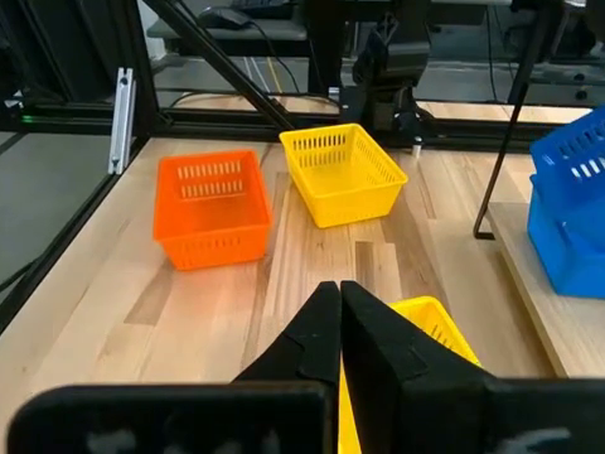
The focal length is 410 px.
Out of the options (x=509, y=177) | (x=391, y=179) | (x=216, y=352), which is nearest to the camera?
(x=216, y=352)

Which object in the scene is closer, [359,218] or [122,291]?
[122,291]

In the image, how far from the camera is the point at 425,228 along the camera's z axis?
481mm

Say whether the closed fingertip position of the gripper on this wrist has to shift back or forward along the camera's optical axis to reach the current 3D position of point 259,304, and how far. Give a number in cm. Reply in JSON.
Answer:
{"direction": "forward", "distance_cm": 28.0}

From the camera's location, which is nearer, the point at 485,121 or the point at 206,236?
the point at 206,236

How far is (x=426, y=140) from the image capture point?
2.057 feet

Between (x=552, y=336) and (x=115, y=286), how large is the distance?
1.304ft

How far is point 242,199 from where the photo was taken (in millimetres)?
506

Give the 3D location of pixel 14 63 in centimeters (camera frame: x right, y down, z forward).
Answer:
(-45.4, -25.7, 63.6)

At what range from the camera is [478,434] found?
0.038 metres

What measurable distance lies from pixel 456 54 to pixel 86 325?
3601mm

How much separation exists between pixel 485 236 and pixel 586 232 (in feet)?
0.418

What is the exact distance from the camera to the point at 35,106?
684mm

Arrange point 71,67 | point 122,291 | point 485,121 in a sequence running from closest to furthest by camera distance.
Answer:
1. point 122,291
2. point 485,121
3. point 71,67

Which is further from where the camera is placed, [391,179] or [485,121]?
[485,121]

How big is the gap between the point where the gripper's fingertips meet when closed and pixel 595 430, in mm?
75

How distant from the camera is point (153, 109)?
24.60 inches

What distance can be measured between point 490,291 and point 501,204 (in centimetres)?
11.4

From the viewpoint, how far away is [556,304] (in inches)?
13.93

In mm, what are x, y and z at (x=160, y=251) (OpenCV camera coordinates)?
(-155, 27, 443)

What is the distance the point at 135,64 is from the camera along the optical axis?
584 mm

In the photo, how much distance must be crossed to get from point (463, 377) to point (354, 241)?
40.4 cm

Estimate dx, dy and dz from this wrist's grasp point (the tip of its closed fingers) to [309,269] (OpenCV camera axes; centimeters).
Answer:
(-0.3, 2.5, 31.7)

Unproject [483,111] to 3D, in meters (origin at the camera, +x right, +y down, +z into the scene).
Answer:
(0.321, -0.205, 0.725)

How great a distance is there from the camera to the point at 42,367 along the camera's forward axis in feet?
1.086

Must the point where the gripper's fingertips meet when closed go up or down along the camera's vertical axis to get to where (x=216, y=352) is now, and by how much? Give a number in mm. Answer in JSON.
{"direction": "down", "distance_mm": 88}

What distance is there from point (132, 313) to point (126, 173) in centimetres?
26.0
